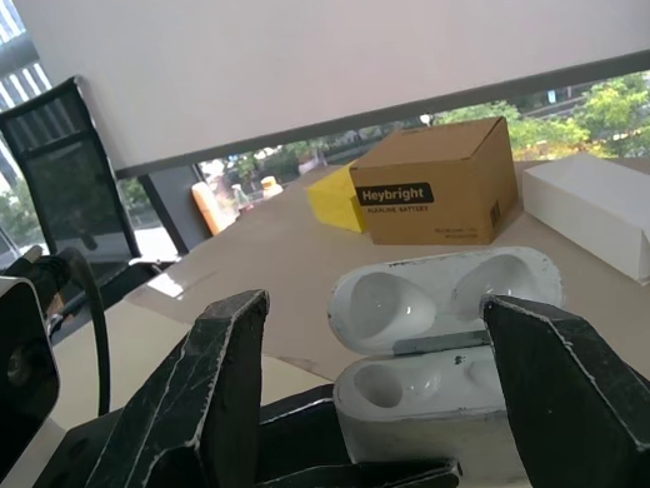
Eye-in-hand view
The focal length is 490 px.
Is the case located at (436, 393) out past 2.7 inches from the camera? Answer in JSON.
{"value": true}

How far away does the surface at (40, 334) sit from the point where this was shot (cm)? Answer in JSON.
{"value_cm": 12.2}

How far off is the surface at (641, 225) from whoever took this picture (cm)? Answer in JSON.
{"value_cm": 30.5}

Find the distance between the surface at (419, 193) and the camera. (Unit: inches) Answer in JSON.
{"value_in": 16.7}

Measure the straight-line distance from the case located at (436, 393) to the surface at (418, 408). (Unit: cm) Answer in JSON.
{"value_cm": 0.5}

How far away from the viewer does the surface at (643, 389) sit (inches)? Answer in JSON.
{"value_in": 2.5}

